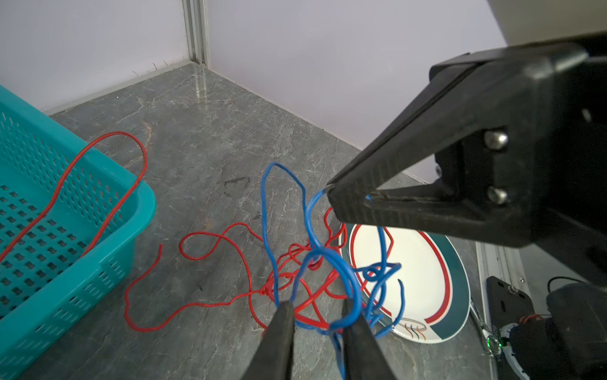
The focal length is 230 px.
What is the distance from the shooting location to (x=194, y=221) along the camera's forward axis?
1.018 feet

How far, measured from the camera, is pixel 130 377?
0.691 ft

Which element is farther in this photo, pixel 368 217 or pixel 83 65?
pixel 83 65

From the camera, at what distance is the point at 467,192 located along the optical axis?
96 millimetres

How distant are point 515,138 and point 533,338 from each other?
1.106 feet

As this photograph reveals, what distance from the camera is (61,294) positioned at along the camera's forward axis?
15.0 cm

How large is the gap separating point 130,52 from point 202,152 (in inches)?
11.01

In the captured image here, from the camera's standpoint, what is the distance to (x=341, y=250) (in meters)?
0.31

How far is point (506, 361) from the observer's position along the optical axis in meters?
0.28

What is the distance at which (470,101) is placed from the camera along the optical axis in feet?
0.23

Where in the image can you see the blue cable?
(264, 209)

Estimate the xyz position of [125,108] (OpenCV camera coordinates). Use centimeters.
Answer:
(-30.9, -13.2, 40.6)

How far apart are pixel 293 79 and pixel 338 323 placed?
0.53m

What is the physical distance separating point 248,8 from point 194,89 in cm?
19.8

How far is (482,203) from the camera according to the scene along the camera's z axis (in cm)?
8.8

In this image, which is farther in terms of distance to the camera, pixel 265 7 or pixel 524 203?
pixel 265 7

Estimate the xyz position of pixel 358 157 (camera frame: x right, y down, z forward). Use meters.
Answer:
(0.025, -0.013, 0.101)
